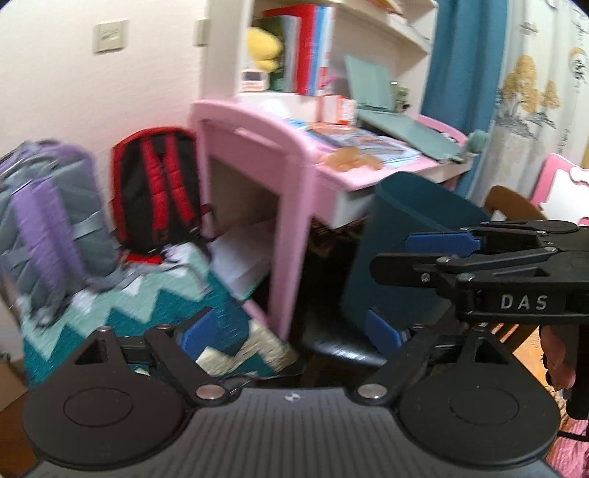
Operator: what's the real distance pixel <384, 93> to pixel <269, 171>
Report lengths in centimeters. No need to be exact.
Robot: roughly 80 centimeters
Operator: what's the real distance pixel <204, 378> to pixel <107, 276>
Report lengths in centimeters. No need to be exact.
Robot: roughly 72 centimeters
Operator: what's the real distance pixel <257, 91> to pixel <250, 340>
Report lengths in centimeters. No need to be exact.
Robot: roughly 61 centimeters
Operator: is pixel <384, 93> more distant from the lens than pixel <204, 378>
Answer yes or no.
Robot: yes
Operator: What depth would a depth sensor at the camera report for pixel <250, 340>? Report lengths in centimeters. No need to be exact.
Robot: roughly 60 centimeters
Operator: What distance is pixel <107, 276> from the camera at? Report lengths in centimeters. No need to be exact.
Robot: roughly 61 centimeters
